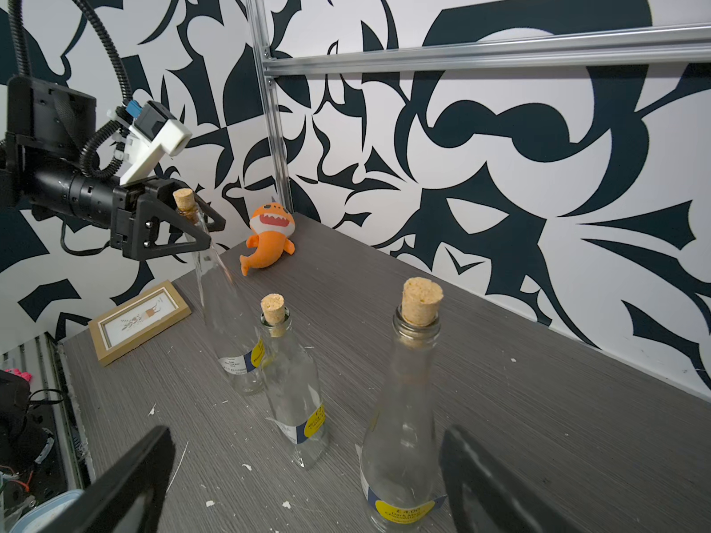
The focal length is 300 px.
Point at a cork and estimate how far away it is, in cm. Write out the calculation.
Position in the image: (423, 293)
Opposite edges: (402, 299), (439, 304)
Apparent size = √((439 - 402)² + (304 - 299)²) = 37 px
Real size ≈ 2.0 cm
Depth = focal length × real size / apparent size = 300 × 2.0 / 37 = 16.2 cm
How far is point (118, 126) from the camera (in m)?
0.310
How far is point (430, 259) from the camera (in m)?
0.709
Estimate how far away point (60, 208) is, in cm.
32.7
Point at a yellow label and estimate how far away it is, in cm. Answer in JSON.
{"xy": [317, 419], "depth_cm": 36.7}
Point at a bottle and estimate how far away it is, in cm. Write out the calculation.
Position in the image: (290, 372)
Opposite edges: (265, 386), (317, 375)
Apparent size = √((317 - 265)² + (386 - 375)²) = 53 px
Real size ≈ 5.8 cm
Depth = focal length × real size / apparent size = 300 × 5.8 / 53 = 32.8 cm
